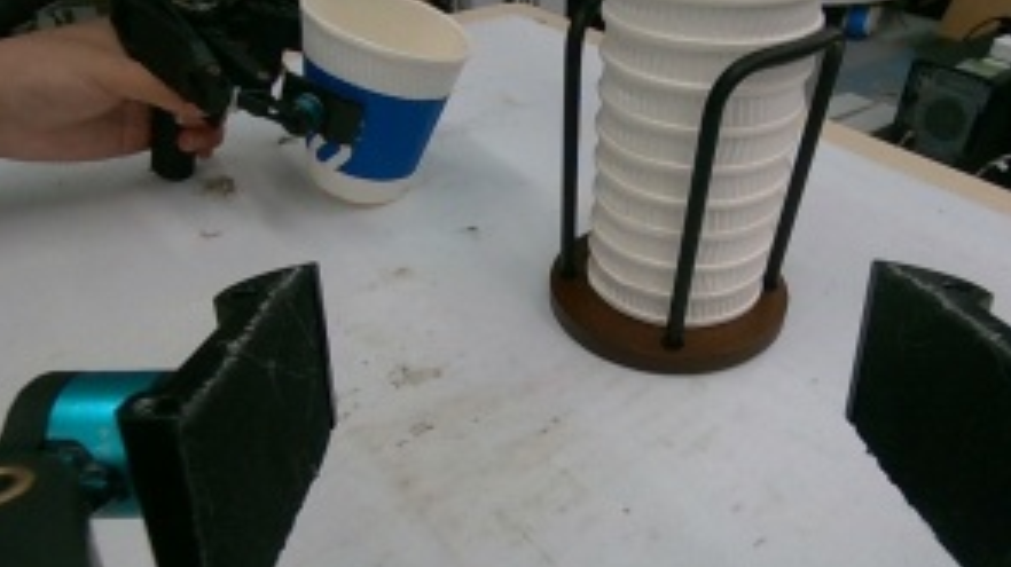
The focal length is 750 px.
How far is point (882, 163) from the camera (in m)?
0.459
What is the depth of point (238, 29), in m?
0.385
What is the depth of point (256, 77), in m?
0.348
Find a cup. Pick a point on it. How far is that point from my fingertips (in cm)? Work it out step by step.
Where the fingertips would meet: at (592, 392), depth ≈ 11.2 cm
Cup: at (369, 46), depth ≈ 33.9 cm
Ahead = object depth − fingertip depth = 33.9 − 11.2 = 22.7 cm
Right of the fingertips ≈ -8.3 cm
Down from the fingertips ≈ -14.4 cm
Distance = √(ahead² + right² + down²) = √(22.7² + (-8.3)² + (-14.4)²) = 28.1 cm
